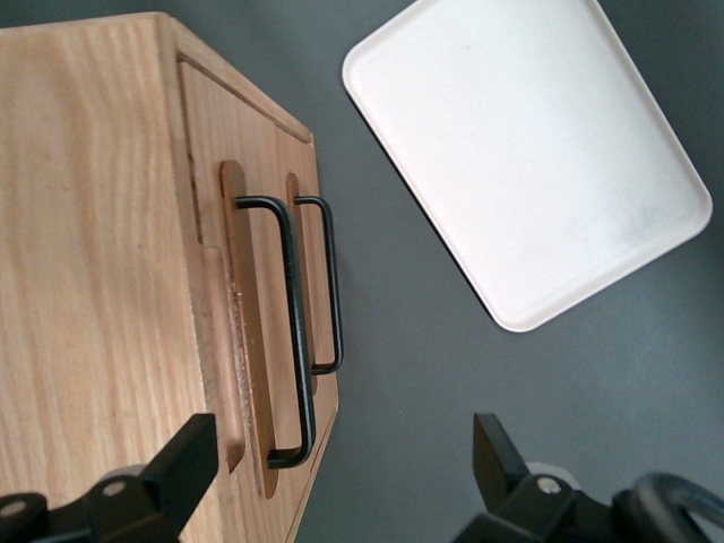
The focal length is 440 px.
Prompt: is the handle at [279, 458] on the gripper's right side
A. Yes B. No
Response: B

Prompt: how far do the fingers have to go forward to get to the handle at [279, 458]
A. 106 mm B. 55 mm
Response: A

